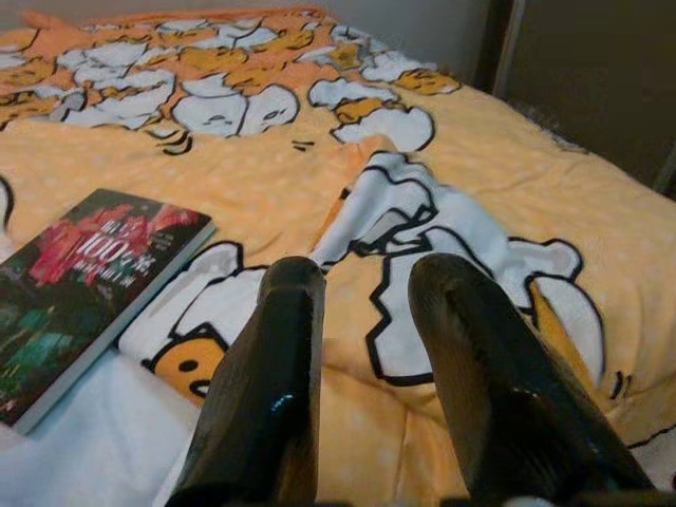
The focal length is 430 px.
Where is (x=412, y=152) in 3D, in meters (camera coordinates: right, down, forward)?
(0.085, -0.111, 0.495)

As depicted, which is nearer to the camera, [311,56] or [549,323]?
[549,323]

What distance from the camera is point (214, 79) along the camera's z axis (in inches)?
28.50

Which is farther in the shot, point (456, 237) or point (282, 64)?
point (282, 64)

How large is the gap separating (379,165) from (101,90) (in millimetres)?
581

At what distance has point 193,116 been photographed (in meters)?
0.607

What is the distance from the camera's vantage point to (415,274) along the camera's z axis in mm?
103

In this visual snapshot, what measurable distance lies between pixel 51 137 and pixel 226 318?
0.368 m

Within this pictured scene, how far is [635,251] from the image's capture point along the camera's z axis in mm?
371

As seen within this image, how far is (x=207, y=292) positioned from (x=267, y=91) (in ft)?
1.439

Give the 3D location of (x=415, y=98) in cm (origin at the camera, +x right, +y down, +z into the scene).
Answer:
(11.3, -22.2, 63.1)

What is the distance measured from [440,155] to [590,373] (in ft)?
0.912

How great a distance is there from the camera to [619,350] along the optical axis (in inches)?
12.57

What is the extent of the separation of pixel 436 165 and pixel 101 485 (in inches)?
16.02

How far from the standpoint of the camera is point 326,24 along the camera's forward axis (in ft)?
3.308

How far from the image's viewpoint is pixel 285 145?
1.576 ft

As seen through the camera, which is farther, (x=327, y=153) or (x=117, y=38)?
(x=117, y=38)

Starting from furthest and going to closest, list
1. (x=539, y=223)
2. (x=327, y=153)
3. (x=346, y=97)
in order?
(x=346, y=97)
(x=327, y=153)
(x=539, y=223)

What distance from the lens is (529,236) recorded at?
38.1 cm

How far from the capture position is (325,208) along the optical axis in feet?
1.295

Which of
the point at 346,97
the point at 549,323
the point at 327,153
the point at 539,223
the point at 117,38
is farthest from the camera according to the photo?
the point at 117,38

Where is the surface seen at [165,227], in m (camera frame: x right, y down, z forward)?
(-0.148, -0.018, 0.361)

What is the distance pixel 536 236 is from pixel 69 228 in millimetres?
413
